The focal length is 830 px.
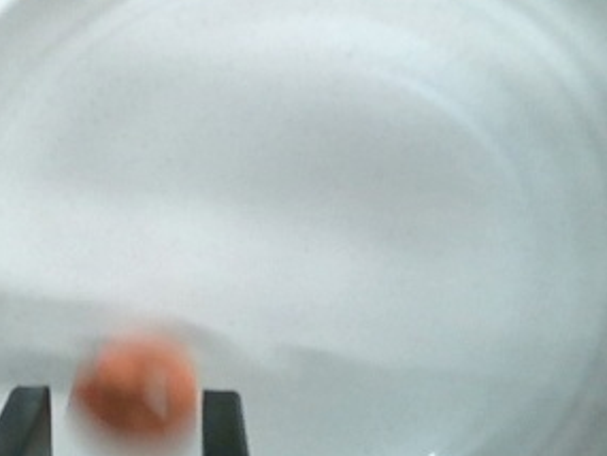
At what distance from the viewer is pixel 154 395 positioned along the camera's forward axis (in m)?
0.185

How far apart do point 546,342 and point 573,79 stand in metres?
0.067

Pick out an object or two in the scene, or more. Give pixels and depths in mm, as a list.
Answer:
- plate [390, 160]: 191 mm

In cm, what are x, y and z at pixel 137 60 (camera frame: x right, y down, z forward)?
(-3.5, -3.5, 16.9)

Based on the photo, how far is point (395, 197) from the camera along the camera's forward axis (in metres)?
0.195

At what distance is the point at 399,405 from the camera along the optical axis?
0.707 feet

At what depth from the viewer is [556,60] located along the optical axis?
0.593 feet

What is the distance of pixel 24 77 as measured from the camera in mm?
160

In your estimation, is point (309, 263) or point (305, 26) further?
point (309, 263)

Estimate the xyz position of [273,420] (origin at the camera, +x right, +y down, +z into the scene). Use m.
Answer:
(-0.008, 0.047, 0.210)

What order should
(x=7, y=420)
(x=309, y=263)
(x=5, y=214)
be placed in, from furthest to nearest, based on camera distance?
(x=309, y=263)
(x=5, y=214)
(x=7, y=420)

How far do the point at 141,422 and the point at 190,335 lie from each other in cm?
2.3

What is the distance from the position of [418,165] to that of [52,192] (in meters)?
0.083

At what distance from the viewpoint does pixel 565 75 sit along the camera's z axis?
0.183 metres

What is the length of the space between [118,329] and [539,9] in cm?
11.6

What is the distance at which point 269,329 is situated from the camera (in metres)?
0.201

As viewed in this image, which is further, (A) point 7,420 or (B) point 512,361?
(B) point 512,361

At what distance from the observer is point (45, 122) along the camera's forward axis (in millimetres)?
168
